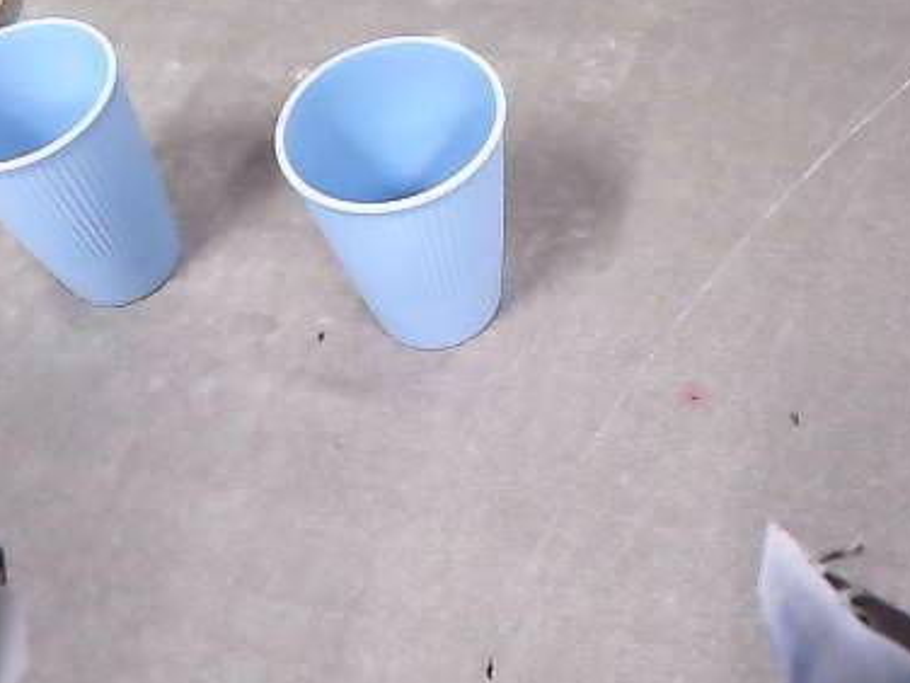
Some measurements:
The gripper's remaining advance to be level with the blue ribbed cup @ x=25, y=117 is 36.1 cm.
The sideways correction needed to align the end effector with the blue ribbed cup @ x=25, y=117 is 16.0 cm to the left.
